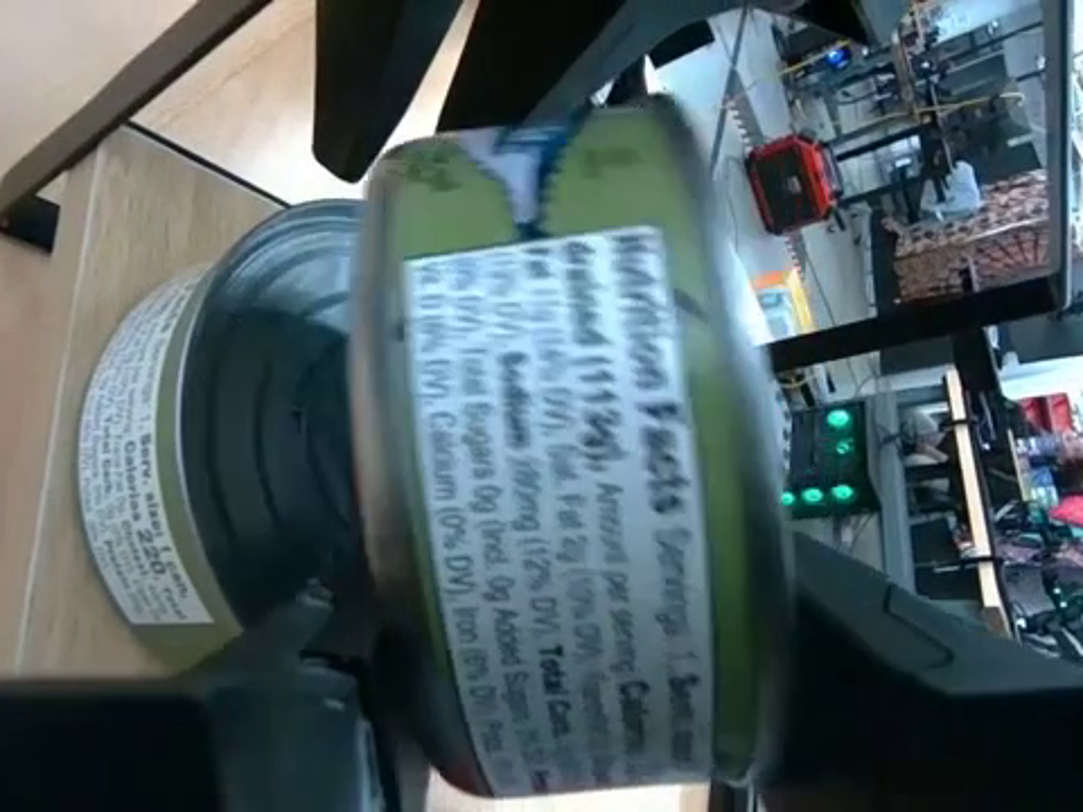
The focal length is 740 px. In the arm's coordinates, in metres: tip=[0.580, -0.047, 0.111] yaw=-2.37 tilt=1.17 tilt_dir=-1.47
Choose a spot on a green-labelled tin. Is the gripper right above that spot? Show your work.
Green-labelled tin: pixel (567, 472)
Going straight down, the gripper lands at: (139, 602)
Offset right in the image ≈ -0.036 m (as if seen from straight overhead; perspective puts the point's pixel right of the landing spot)
Offset up in the image ≈ -0.007 m (as if seen from straight overhead; perspective puts the point's pixel above the landing spot)
Image right, in the arm's axes = (cos(yaw), sin(yaw)) = (cos(-2.37), sin(-2.37)) = (-0.717, -0.697)
Image up, in the arm's axes = (-sin(yaw), cos(yaw)) = (0.697, -0.717)
Move = offset right × image right + offset up × image up = -0.036 × (-0.717, -0.697) + (-0.007) × (0.697, -0.717) = (0.021, 0.030) m
New position = tip + move = (0.580, -0.047) + (0.021, 0.030) = (0.601, -0.017) m
Distance to move = √(0.021² + 0.030²) = 0.037 m
Lined up (within 0.02 m)? 0.037 ≥ 0.02, so no
